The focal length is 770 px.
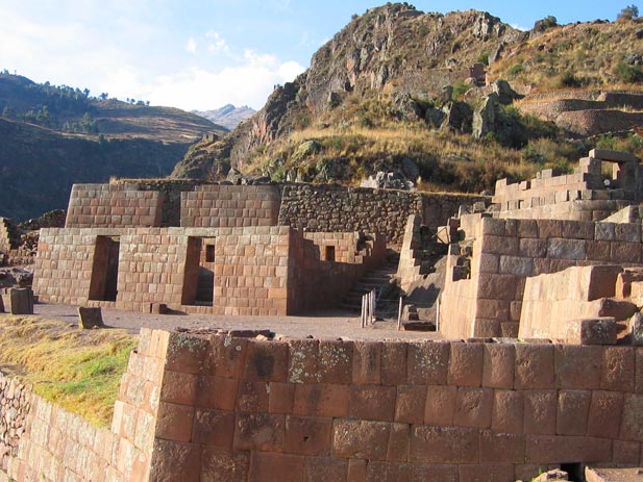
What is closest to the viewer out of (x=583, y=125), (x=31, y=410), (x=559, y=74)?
(x=31, y=410)

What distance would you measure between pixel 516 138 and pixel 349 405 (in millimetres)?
32356

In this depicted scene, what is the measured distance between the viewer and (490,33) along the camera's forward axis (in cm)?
6287

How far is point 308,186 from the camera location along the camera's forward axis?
1125 inches

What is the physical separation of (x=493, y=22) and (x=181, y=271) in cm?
5079

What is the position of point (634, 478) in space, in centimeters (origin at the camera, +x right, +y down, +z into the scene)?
(256, 194, 635)

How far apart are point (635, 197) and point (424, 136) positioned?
1913 cm

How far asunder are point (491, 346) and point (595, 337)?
2.95ft

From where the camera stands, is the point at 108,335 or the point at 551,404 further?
the point at 108,335

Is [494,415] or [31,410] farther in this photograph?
[31,410]

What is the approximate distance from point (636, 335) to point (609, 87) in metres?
43.7

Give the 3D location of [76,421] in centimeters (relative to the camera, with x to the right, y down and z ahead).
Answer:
(-311, 229, 976)

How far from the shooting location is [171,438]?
259 inches

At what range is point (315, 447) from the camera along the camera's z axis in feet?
21.8

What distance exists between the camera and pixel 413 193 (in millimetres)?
28061

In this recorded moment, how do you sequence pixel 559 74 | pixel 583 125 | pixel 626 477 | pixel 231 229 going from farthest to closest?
pixel 559 74 > pixel 583 125 > pixel 231 229 > pixel 626 477

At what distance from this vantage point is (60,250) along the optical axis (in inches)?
859

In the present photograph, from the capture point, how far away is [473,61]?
57.6 m

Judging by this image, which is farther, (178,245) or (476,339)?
(178,245)

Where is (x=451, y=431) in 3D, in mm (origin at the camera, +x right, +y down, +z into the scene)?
(1125, 1647, 6683)

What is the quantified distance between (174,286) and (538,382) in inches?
555

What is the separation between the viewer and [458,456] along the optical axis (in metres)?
6.66

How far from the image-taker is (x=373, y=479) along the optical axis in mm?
6651
